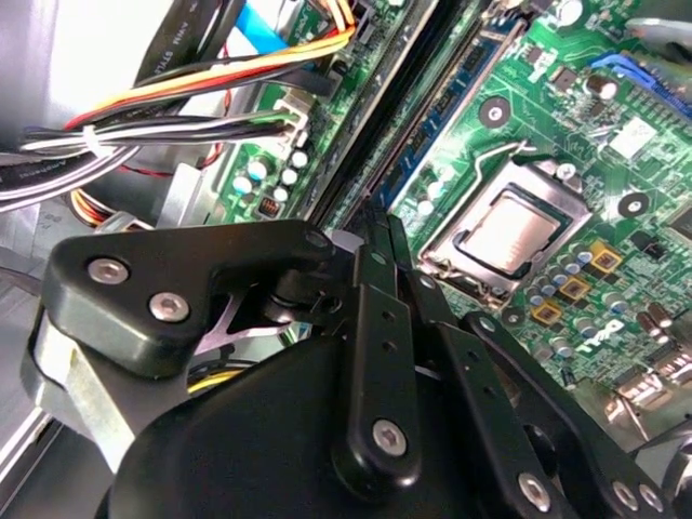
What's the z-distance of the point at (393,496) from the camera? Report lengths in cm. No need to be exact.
It's 6 cm away.
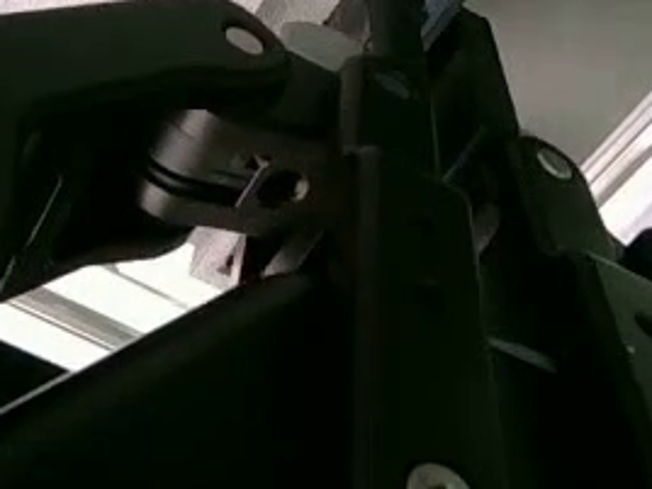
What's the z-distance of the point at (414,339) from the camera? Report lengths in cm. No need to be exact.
It's 8 cm away.
